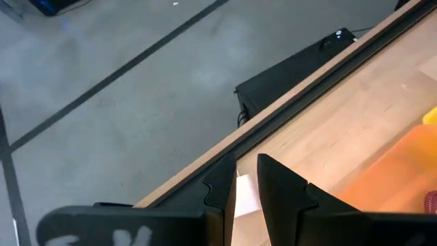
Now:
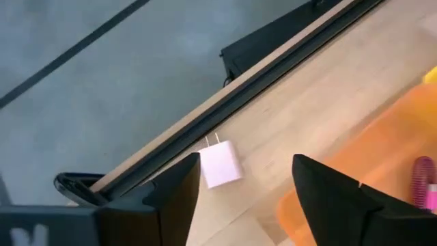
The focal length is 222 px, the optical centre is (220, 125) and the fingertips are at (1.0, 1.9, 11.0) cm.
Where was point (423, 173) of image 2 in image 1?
[435, 206]
